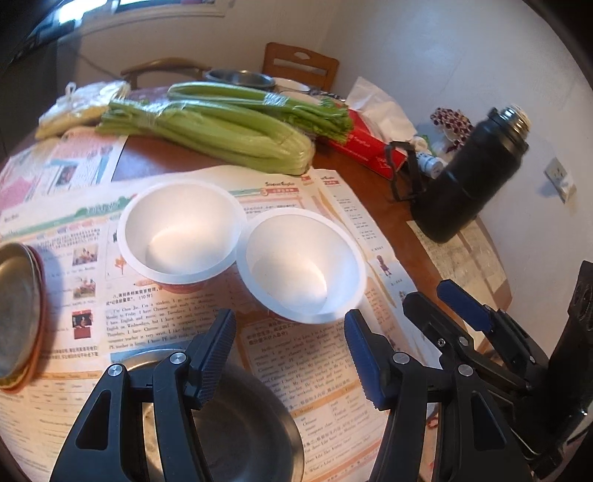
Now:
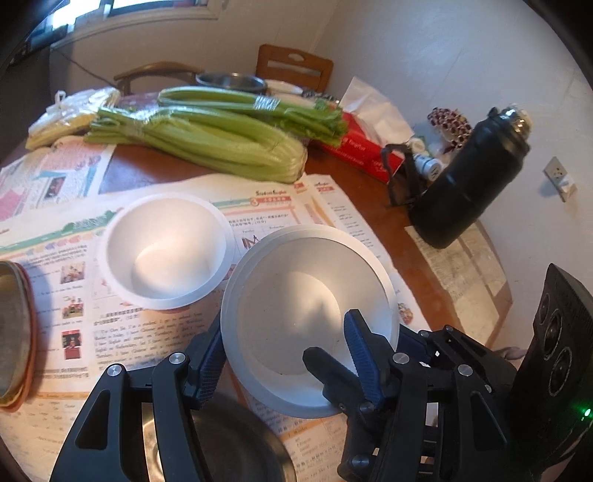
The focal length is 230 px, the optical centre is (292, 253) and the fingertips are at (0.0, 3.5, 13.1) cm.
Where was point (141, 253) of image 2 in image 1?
[156, 236]
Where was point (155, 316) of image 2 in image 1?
[168, 296]
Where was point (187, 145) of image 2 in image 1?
[199, 137]
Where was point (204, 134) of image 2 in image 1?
[215, 127]
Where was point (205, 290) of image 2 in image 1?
[218, 270]
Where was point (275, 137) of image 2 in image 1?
[284, 131]
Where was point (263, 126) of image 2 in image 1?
[273, 121]
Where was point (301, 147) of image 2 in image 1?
[309, 141]
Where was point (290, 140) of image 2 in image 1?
[299, 134]
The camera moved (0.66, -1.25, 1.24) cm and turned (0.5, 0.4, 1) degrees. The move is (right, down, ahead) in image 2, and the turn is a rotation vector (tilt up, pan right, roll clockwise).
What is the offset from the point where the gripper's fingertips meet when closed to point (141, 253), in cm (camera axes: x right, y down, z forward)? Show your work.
Same point in image 1: (156, 236)
Lens distortion: too large to triangulate
Depth by eye ≈ 18.6 cm
Right of the camera ≈ -14.6 cm
Down from the camera ≈ 0.0 cm
From the fingertips = (right, down, depth) - fingertips = (-14.6, 0.0, 18.6) - (0.0, 3.5, 13.1) = (-14.6, -3.5, 5.5) cm
Between the fingers? no
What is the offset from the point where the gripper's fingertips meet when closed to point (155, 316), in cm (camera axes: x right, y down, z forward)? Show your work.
Same point in image 1: (168, 296)
Lens distortion: too large to triangulate
Depth by eye ≈ 16.2 cm
Right of the camera ≈ -11.5 cm
Down from the camera ≈ 5.3 cm
From the fingertips = (right, down, depth) - fingertips = (-11.5, 5.3, 16.2) - (0.0, 3.5, 13.1) = (-11.5, 1.8, 3.1) cm
Between the fingers? no
